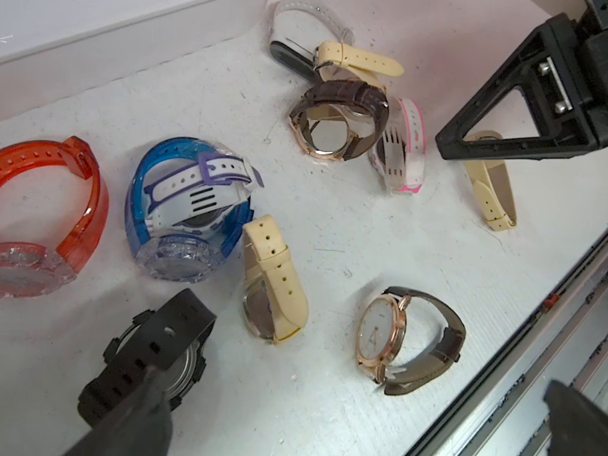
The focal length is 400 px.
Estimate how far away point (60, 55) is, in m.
0.203
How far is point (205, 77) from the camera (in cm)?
27.9
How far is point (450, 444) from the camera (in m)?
0.248
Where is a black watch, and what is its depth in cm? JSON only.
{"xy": [164, 340], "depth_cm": 16.3}
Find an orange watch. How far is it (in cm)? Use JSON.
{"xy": [15, 269], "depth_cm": 17.7}
